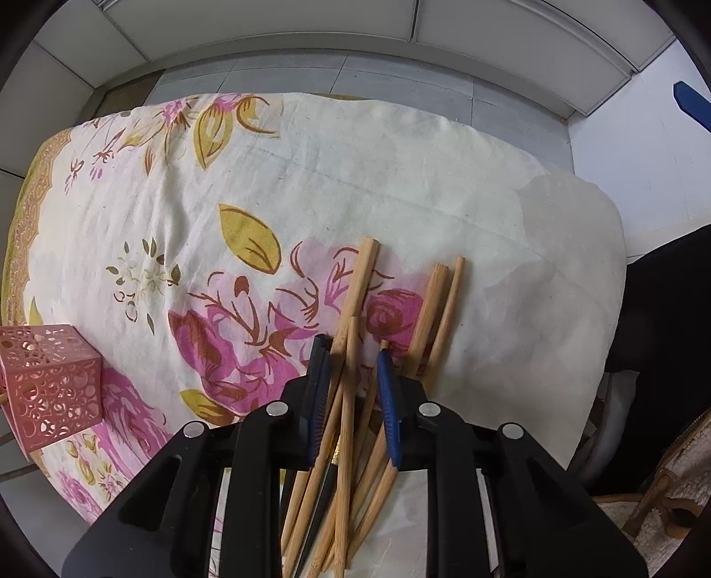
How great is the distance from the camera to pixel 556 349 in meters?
0.124

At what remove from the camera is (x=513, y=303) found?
12.7cm

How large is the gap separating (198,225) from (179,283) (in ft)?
0.118

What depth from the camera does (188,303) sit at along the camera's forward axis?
137 millimetres

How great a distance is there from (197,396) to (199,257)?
8.3 centimetres

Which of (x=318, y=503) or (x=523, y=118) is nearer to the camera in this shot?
(x=318, y=503)

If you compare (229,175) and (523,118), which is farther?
(523,118)

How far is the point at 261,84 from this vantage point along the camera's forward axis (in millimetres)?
472

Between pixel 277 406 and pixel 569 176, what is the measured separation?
20.5 cm

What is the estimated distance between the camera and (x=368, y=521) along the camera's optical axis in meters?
0.126

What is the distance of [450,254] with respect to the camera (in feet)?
0.425

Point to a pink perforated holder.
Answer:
(49, 383)

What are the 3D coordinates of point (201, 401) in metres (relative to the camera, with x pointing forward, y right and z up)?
(0.136, -0.092, -0.067)

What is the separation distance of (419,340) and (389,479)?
0.271 ft

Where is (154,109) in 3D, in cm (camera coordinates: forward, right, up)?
(14.6, -17.1, 15.4)

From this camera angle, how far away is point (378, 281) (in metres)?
0.132

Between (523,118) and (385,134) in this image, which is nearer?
(385,134)

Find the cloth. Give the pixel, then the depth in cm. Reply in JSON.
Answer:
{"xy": [400, 178], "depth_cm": 13.2}

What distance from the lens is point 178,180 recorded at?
0.457 ft
